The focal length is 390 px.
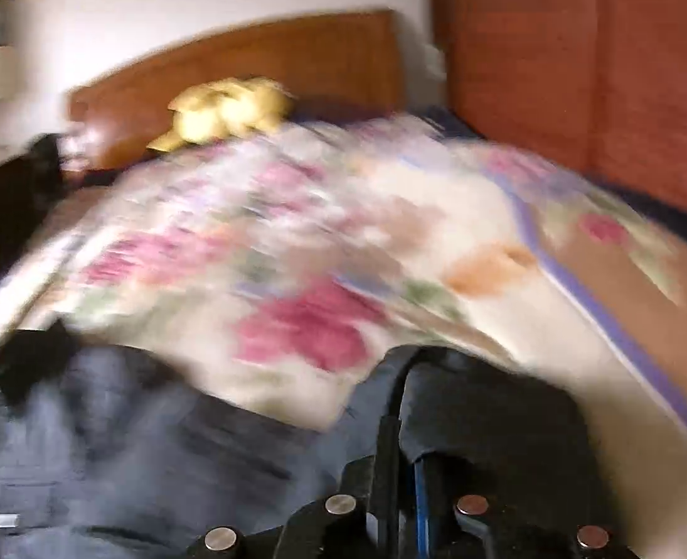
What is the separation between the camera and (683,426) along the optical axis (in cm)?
13.5

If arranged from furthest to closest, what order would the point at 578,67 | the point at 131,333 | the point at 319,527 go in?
1. the point at 578,67
2. the point at 131,333
3. the point at 319,527

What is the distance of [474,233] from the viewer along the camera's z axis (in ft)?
1.105

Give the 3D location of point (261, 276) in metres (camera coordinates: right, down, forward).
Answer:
(-0.088, -0.004, 0.408)

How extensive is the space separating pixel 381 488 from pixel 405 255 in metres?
0.317

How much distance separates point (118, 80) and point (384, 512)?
5.649 feet

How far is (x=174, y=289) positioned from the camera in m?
0.428

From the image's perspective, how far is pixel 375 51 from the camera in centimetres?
133.9

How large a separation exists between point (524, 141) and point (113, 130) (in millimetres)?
1451

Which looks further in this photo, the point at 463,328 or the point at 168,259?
the point at 168,259

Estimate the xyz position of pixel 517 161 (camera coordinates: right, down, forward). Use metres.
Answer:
(0.193, -0.141, 0.399)

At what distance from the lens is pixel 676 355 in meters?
0.164

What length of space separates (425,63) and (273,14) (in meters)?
0.666

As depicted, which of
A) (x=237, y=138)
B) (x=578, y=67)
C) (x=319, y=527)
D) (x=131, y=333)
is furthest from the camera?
(x=237, y=138)

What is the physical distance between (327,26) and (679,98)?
1.321m

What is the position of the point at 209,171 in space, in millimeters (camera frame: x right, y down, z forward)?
(-366, -296, 980)

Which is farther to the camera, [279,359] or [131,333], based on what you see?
[131,333]

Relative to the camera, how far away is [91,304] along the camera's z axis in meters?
0.456

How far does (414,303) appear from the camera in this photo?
0.312 metres

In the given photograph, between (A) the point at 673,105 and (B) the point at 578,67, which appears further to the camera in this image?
(B) the point at 578,67

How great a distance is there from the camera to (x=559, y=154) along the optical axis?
623 mm

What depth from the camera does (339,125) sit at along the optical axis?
3.837 ft

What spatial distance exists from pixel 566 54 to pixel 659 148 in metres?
0.266
